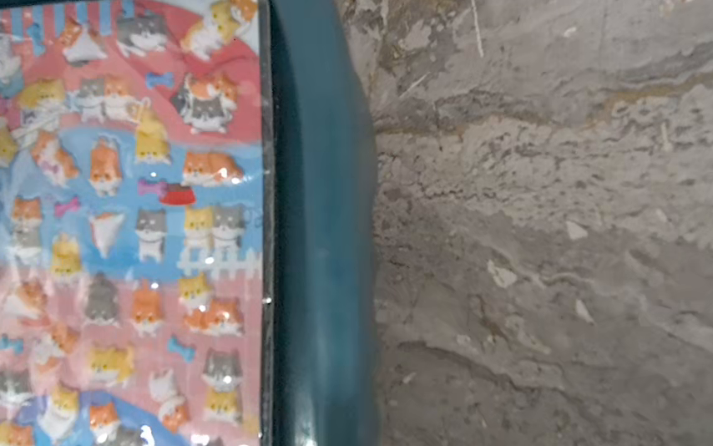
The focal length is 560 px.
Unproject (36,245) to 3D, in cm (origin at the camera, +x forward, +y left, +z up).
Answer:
(13.6, 7.8, -0.5)

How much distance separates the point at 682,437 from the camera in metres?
0.125

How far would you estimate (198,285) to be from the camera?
0.126m

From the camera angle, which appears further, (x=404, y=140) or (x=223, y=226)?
(x=404, y=140)

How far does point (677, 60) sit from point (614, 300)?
0.053 metres

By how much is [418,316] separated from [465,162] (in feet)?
0.125

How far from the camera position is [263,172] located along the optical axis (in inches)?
4.76

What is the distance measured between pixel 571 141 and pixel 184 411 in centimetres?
10.7

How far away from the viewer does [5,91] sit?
13.3 cm

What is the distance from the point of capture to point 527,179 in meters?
0.135

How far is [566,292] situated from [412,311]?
3.7cm

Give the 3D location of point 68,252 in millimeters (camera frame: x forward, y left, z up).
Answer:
(134, 69, -6)

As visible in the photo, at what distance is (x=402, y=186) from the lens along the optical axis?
0.145 metres

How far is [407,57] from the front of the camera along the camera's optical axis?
5.73 inches

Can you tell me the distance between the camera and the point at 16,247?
0.451ft

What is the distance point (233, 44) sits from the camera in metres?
0.119

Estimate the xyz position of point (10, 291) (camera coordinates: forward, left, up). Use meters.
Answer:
(0.139, 0.086, -0.015)

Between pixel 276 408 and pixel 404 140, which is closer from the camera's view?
pixel 276 408

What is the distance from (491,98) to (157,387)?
10.2 cm

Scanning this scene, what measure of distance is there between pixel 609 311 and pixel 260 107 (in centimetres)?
9.0
